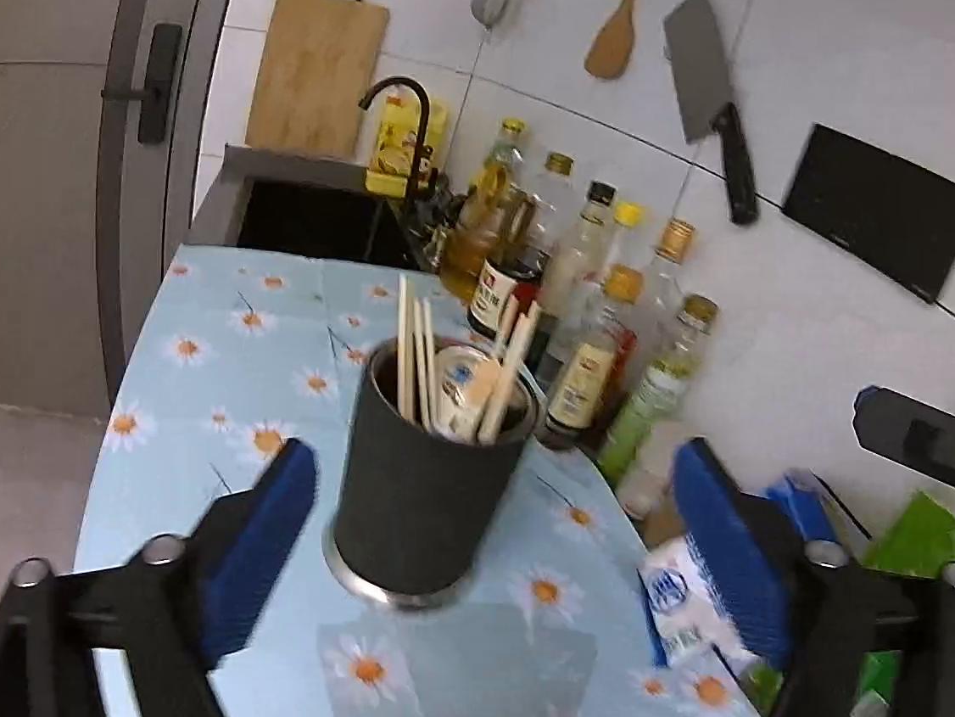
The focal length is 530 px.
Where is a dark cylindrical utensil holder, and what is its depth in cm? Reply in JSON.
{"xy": [418, 496], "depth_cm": 27.4}
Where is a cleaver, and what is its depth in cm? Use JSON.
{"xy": [696, 52], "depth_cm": 50.4}
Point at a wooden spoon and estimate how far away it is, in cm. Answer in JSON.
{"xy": [611, 48], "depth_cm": 65.4}
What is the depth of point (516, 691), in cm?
28.0
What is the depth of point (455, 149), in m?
1.200
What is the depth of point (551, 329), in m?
0.641
